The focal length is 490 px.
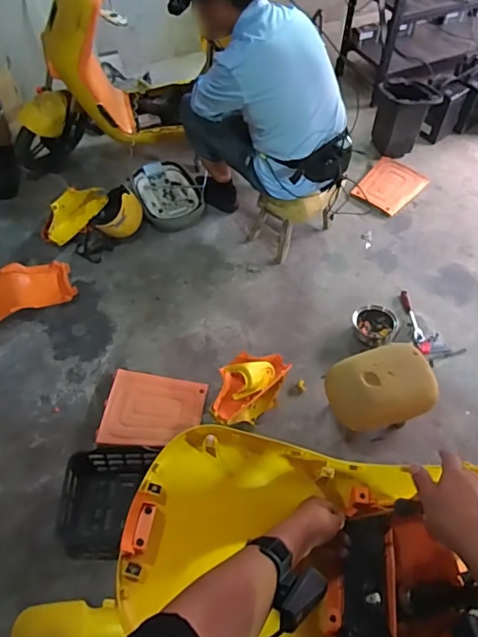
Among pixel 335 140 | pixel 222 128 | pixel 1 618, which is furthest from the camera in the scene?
pixel 222 128

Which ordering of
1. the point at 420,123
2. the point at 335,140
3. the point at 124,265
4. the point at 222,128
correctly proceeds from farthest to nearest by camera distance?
the point at 420,123
the point at 124,265
the point at 222,128
the point at 335,140

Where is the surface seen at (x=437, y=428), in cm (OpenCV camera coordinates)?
(72.5, 40.3, 173.6)

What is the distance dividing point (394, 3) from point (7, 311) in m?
2.217

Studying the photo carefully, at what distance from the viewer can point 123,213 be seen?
1.994m

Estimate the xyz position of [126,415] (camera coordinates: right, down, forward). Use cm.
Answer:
(-38.2, 33.1, 168.5)

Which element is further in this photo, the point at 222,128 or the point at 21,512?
the point at 222,128

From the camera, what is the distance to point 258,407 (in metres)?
1.636

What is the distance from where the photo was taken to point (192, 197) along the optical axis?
215.9 cm

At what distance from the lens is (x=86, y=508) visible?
1500mm

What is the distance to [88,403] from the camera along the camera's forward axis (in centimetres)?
170.3

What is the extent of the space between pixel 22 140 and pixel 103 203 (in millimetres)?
442

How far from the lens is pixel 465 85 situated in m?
2.388

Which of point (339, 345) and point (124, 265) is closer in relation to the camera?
point (339, 345)

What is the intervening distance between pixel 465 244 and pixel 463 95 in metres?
0.791

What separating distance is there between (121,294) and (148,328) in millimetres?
200

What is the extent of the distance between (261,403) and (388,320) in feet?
1.994

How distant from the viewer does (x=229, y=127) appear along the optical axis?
6.060ft

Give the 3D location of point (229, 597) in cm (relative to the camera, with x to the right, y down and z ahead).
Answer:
(-0.9, 27.6, 48.2)

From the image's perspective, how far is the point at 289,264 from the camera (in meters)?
2.049

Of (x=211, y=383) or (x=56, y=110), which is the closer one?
(x=211, y=383)

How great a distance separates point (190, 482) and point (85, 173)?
6.593ft

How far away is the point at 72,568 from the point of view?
1434 millimetres
